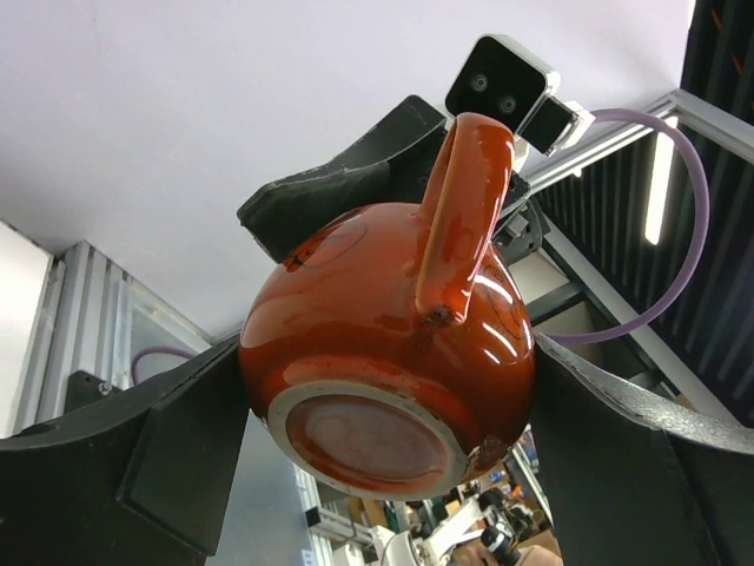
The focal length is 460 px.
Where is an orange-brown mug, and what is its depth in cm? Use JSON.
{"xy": [389, 342], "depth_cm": 9.6}
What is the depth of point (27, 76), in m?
0.47
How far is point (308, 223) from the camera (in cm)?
15.7
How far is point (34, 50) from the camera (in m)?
0.46
